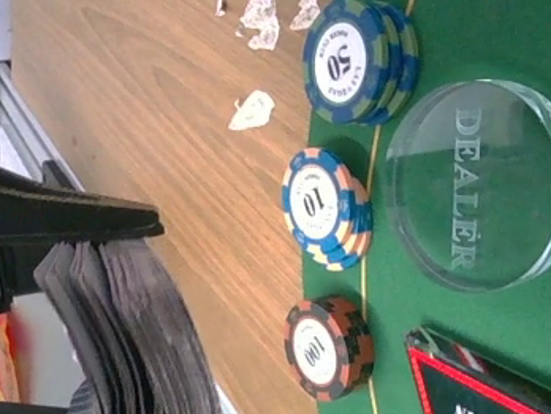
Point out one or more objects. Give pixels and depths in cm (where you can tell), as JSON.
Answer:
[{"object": "clear DEALER button", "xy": [482, 181]}, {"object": "deck", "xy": [141, 403], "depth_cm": 10.0}]

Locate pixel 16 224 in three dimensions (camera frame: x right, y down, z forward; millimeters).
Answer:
(-55, 3, 128)

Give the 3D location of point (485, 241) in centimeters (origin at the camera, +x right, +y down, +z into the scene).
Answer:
(5.9, 1.0, 18.3)

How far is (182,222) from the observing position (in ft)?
1.164

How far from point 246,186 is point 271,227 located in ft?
0.087

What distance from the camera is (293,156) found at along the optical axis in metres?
0.266

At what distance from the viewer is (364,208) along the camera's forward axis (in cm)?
22.5

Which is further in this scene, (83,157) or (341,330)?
(83,157)

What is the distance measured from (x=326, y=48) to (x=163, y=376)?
0.493 feet

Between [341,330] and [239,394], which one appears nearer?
[341,330]

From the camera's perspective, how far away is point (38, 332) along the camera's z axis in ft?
2.221

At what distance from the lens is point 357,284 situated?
238 mm

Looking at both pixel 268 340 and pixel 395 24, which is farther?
pixel 268 340

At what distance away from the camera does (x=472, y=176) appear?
0.185 meters

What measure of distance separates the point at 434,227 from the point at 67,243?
113 millimetres

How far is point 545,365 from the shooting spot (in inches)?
7.01

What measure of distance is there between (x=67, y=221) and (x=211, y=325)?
218mm

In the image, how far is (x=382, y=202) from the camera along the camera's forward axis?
223 mm
